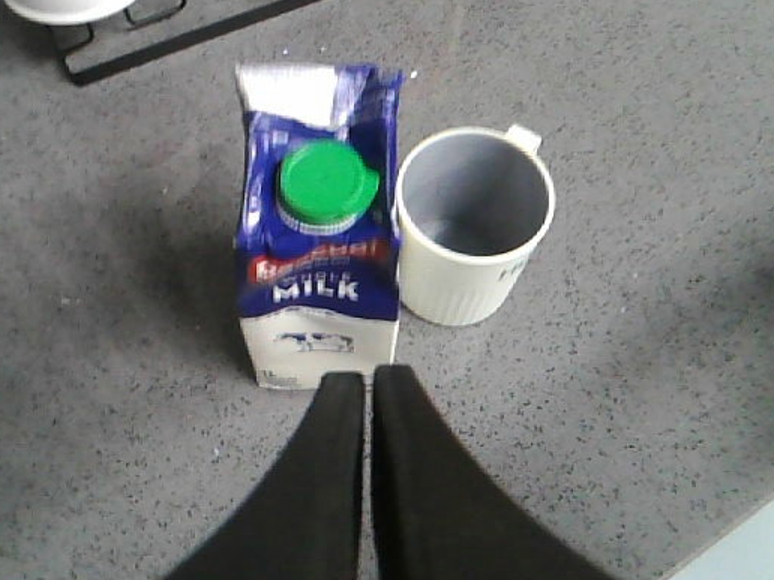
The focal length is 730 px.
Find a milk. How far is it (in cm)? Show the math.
Position in the image: (315, 261)
Edge pixels: (240, 227), (396, 227)
Span in the image = 396 − 240 = 156 px
Real span ≈ 5.7 cm
Depth = focal length × real span ÷ span in the image = 730 × 5.7 ÷ 156 = 26.7 cm
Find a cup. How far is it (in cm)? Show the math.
Position in the image: (473, 221)
Edge pixels: (476, 128), (476, 322)
Span in the image = 322 − 128 = 194 px
Real span ≈ 11.6 cm
Depth = focal length × real span ÷ span in the image = 730 × 11.6 ÷ 194 = 43.6 cm
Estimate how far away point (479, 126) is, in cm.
52.4
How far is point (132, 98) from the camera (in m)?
0.523
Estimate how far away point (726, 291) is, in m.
0.459
